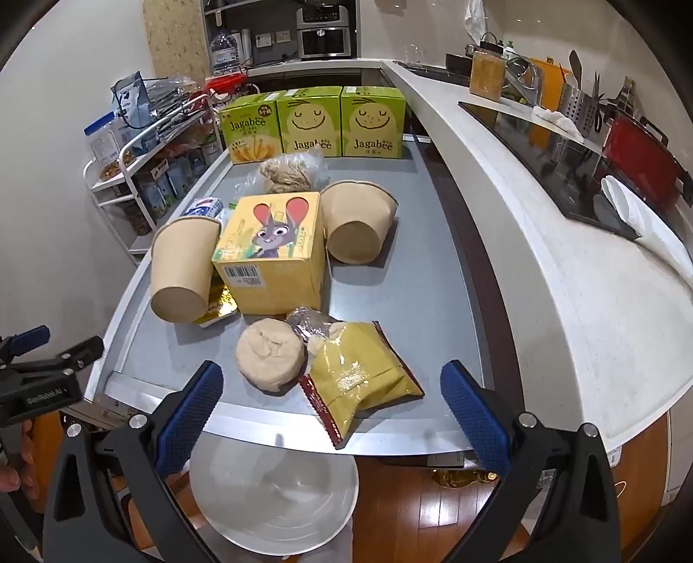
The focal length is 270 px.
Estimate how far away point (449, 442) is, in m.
0.16
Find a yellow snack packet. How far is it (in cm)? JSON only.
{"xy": [364, 381], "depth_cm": 16.5}
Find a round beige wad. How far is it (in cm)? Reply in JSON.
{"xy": [269, 361], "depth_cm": 18.6}
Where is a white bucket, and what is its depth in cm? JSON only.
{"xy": [276, 506], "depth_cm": 42.6}
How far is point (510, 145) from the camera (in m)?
0.19
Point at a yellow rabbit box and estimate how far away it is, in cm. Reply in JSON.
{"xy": [273, 255], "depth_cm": 17.8}
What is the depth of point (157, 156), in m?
0.60
